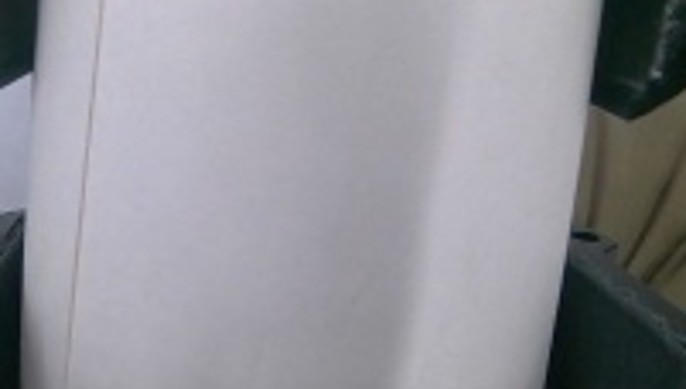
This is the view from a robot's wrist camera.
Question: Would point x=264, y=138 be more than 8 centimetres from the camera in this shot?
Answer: nope

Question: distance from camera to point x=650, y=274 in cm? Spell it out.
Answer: thirty centimetres

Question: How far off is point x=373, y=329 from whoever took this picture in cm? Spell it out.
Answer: six centimetres

